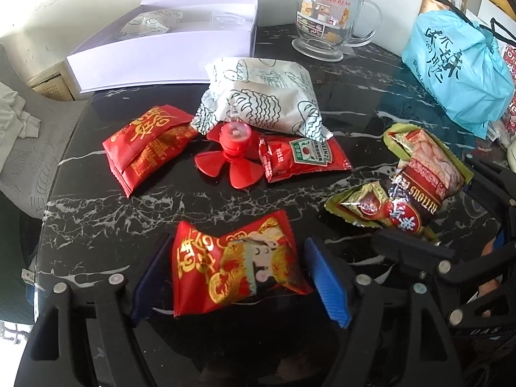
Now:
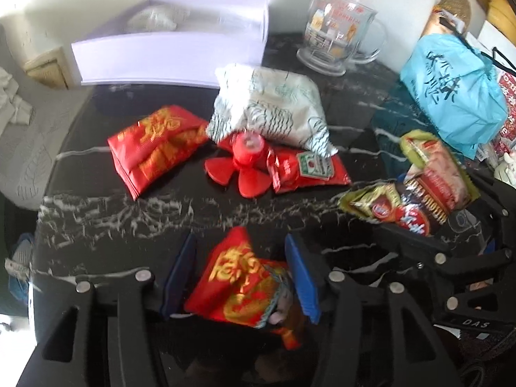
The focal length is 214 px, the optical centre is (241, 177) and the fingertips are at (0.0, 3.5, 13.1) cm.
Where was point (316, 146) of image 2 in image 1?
[310, 131]
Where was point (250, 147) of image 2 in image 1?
[236, 136]
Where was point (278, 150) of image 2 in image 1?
[270, 139]
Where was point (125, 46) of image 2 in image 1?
[117, 52]
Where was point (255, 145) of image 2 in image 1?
[242, 134]
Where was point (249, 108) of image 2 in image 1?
[233, 98]
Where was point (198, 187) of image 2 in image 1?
[191, 181]
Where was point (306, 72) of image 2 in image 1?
[300, 59]
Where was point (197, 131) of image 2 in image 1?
[187, 127]
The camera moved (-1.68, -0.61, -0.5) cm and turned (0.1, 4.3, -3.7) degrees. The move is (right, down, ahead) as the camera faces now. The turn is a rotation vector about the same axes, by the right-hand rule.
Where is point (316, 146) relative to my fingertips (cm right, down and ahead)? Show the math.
Same point in image 1: (310, 131)
Lens distortion: small
Corrected for the turn = (310, 131) rotated by (-0.1, -4.3, 3.7) degrees = (295, 136)
Parallax in x = 295 - 316 = -21 px
Pixels from centre = 295 - 241 = 54 px
Depth = (focal length * move right - pixels from centre * move ahead) / parallax = (214 * (-1.68) - 54 * (-0.5)) / (-21) = (-359.52 - (-27)) / (-21) = -332.52 / (-21) = 15.8 cm
Right of the camera ≈ 5.9 cm
Down from the camera ≈ -2.4 cm
From the fingertips = (right, down, depth) - fingertips = (5.9, -2.4, 15.8) - (0.0, 3.5, 13.1) = (5.9, -5.9, 2.7) cm
Is that point where the fingertips would close? no
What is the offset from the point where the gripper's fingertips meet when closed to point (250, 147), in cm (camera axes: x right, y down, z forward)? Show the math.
Same point in image 1: (236, 136)
Lens distortion: small
Corrected for the turn = (236, 136) rotated by (-0.1, -4.3, 3.7) degrees = (223, 135)
Parallax in x = 223 - 250 = -27 px
Pixels from centre = 223 - 241 = -18 px
Depth = (focal length * move right - pixels from centre * move ahead) / parallax = (214 * (-1.68) - (-18) * (-0.5)) / (-27) = (-359.52 - 9) / (-27) = -368.52 / (-27) = 13.6 cm
Right of the camera = (x - centre x) * depth / focal length = (250 - 241) * 13.6 / 214 = 0.6 cm
Down from the camera = (y - centre y) * depth / focal length = (147 - 177) * 13.6 / 214 = -1.9 cm
From the fingertips = (right, down, depth) - fingertips = (0.6, -1.9, 13.6) - (0.0, 3.5, 13.1) = (0.6, -5.4, 0.5) cm
Is that point where the fingertips would close? no
